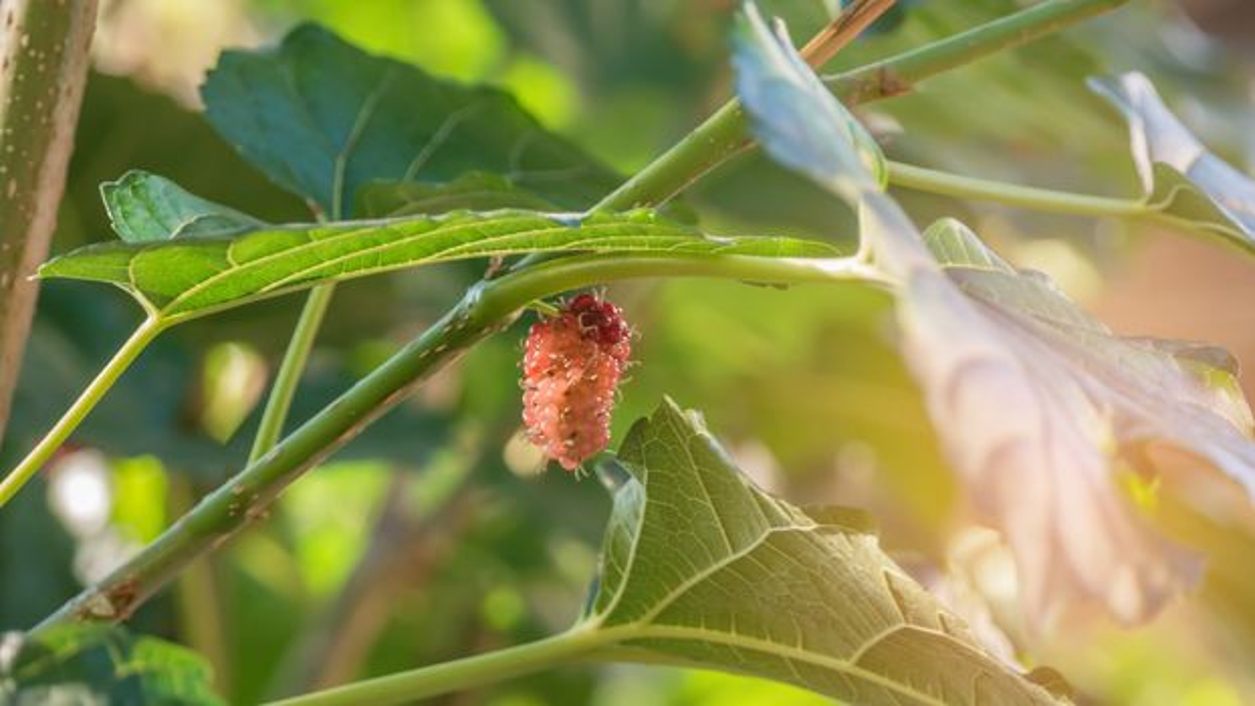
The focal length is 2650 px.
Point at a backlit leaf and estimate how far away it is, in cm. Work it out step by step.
Pixel: (366, 253)
Endpoints: (39, 271), (826, 247)
Size in the image = sqrt((826 - 39)^2 + (271 - 247)^2) = 787 px
Physical size ≈ 10.3 cm
Distance from the camera = focal length * physical size / size in the image = 2650 * 10.3 / 787 = 34.7 cm
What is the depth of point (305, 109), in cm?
46.4
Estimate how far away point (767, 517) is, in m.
0.381
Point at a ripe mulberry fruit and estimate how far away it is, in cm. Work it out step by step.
Pixel: (574, 378)
Endpoints: (557, 460), (592, 295)
Size in the image = sqrt((592 - 557)^2 + (460 - 295)^2) = 169 px
Physical size ≈ 2.4 cm
Distance from the camera = focal length * physical size / size in the image = 2650 * 2.4 / 169 = 37.6 cm
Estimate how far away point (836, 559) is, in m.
0.380
